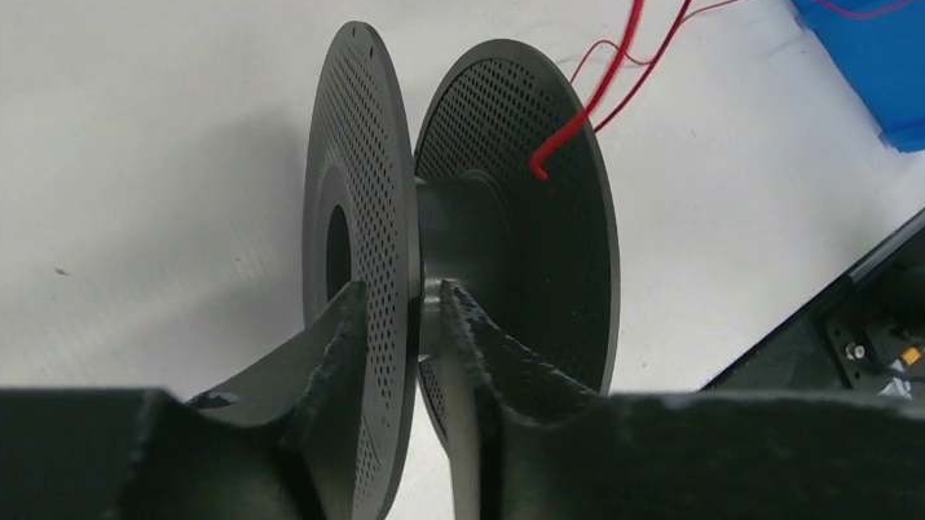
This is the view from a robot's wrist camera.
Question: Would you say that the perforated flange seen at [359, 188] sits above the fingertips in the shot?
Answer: Yes.

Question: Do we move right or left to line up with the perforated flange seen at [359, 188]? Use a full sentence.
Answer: With the gripper as reference, the perforated flange seen at [359, 188] sits to the left.

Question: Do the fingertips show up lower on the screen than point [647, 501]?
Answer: No.

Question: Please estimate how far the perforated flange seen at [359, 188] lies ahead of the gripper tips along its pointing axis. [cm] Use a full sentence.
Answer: Moving straight along its axis, the tool tip reaches the level of the perforated flange seen at [359, 188] after 4.5 cm.

